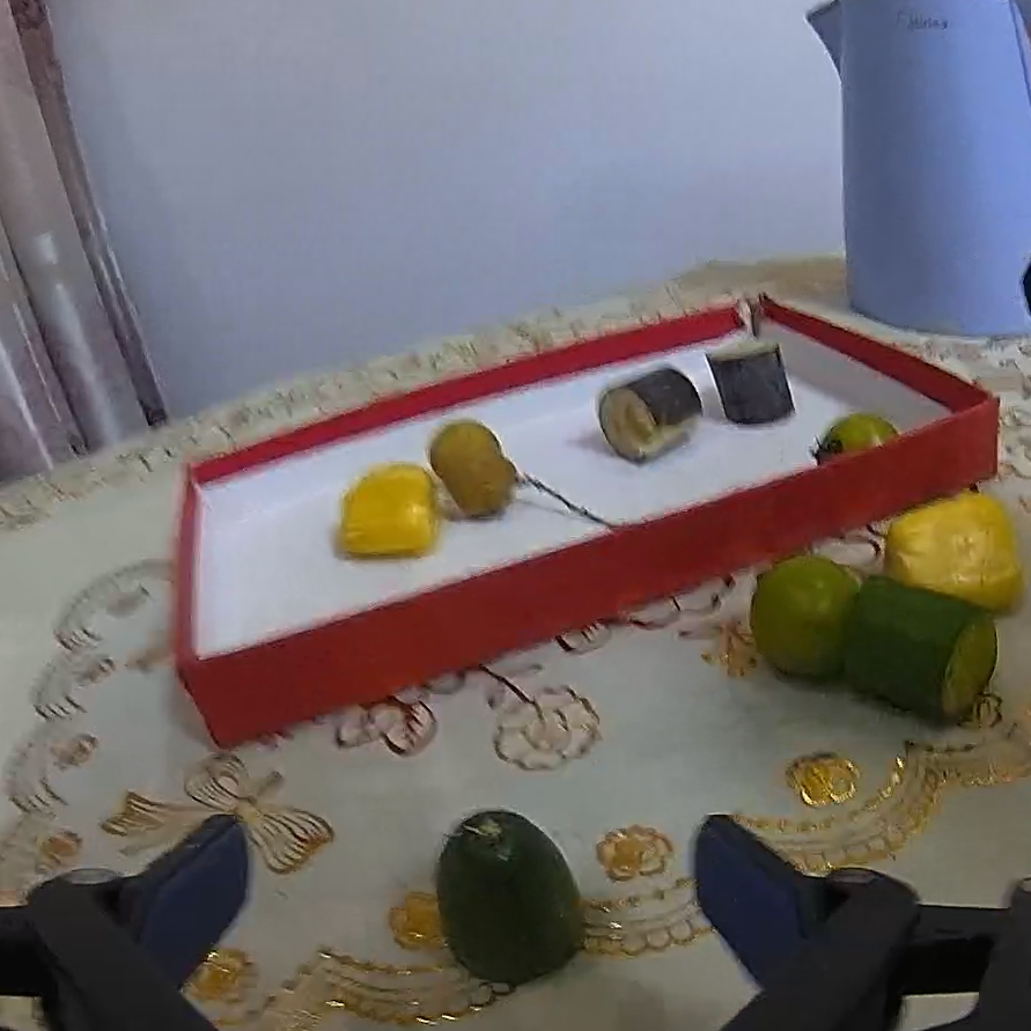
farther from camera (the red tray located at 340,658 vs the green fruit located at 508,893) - The red tray.
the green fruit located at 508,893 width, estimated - 28 mm.
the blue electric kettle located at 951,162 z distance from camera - 405 mm.
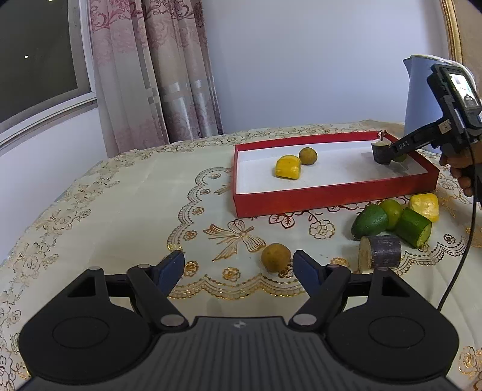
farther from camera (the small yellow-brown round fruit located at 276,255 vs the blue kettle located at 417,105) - The blue kettle.
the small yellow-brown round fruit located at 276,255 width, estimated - 26 mm.
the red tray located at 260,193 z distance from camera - 258 mm.
